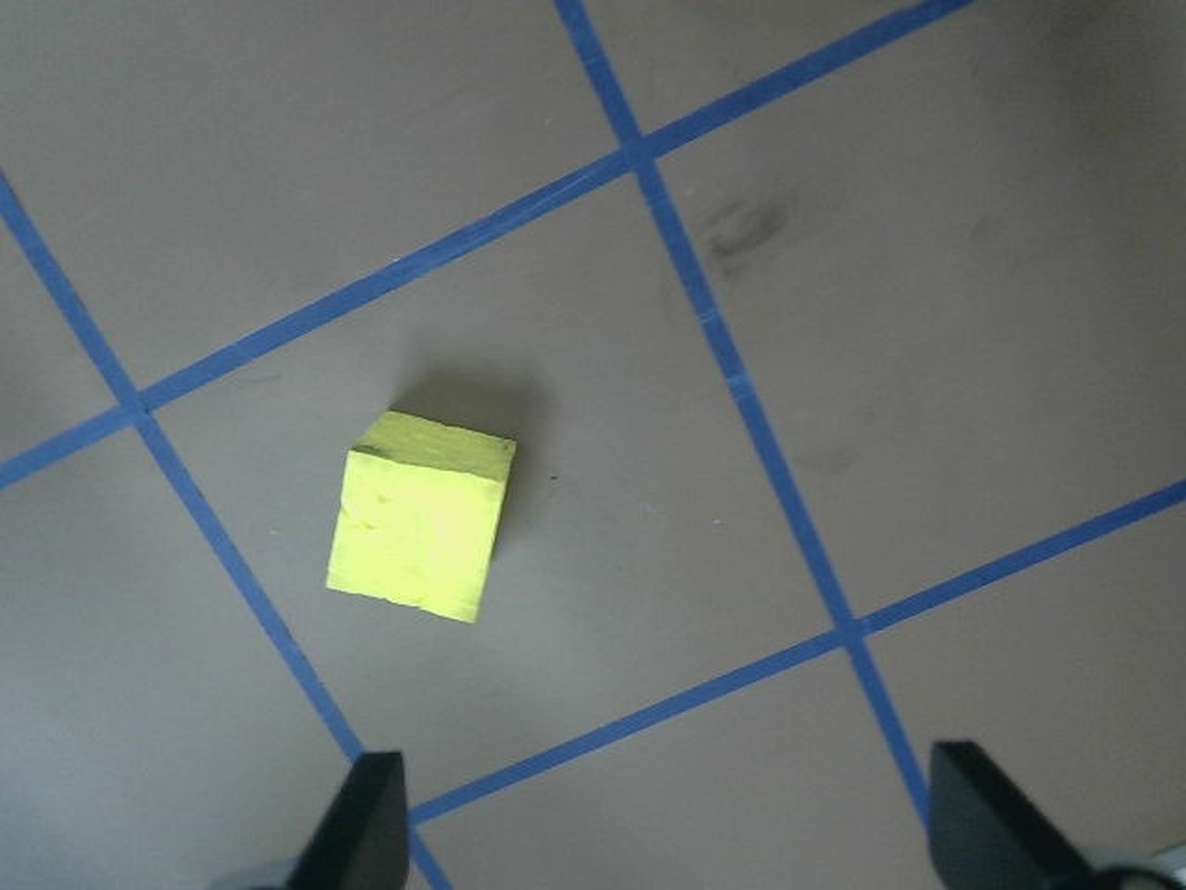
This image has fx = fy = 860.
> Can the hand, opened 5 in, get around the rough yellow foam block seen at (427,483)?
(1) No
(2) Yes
2
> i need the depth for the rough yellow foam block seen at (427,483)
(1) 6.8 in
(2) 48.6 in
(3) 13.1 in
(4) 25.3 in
3
